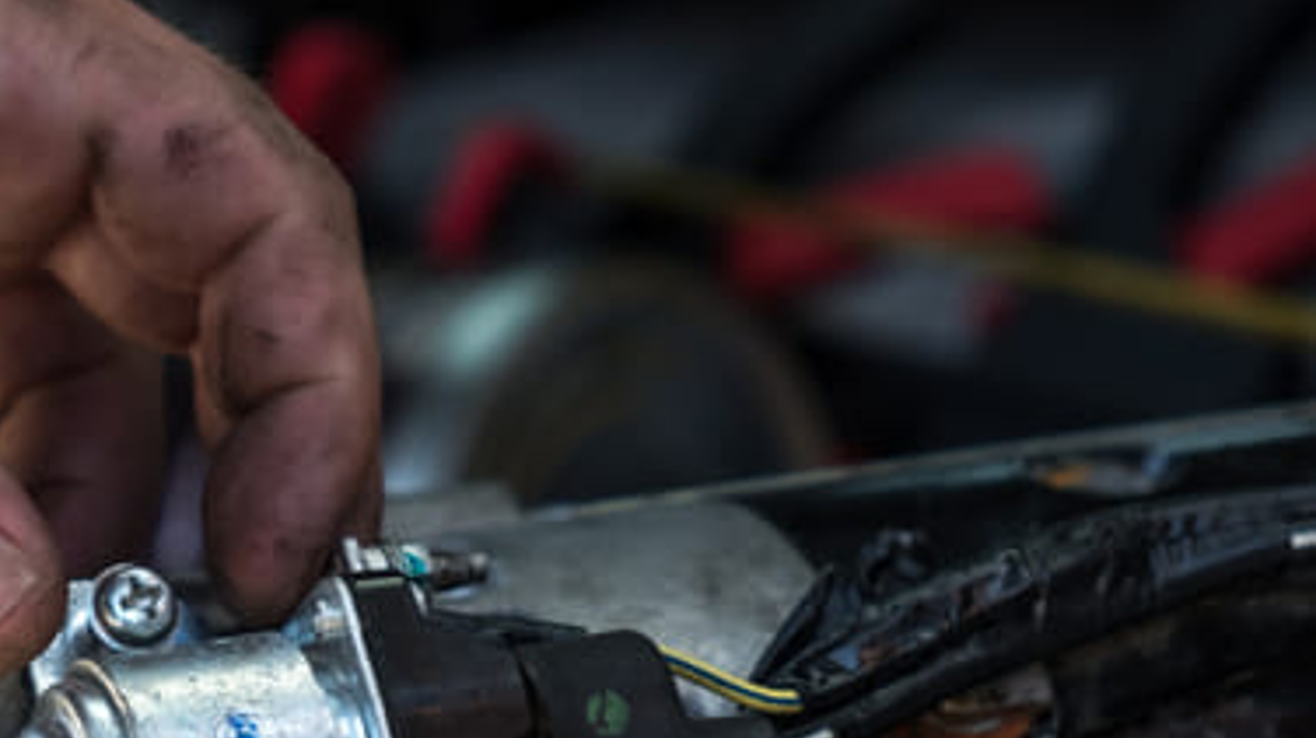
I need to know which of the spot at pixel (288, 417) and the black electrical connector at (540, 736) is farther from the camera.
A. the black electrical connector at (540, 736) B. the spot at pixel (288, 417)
B
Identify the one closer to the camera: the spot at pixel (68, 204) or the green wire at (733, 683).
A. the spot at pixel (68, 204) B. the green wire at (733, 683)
B
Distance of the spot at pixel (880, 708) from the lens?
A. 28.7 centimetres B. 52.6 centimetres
B
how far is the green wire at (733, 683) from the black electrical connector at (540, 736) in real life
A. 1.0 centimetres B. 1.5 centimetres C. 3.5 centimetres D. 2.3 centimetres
C
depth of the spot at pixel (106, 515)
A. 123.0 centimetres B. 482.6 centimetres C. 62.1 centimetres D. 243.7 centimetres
C
